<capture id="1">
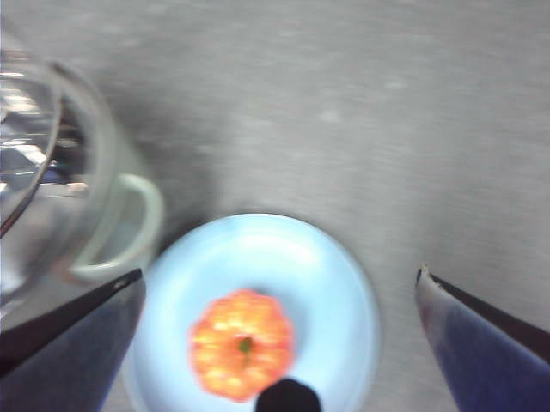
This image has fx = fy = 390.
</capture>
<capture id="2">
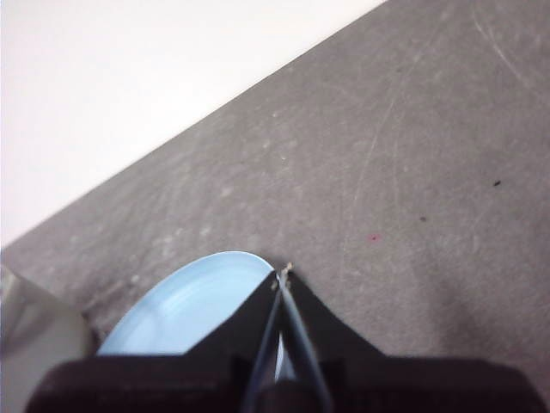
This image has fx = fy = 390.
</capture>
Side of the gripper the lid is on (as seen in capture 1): left
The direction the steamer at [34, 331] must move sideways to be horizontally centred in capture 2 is right.
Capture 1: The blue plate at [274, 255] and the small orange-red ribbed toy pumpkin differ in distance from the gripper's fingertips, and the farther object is the blue plate.
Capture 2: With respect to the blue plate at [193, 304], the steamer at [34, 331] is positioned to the left in the frame.
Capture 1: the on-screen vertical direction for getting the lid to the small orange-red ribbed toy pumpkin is down
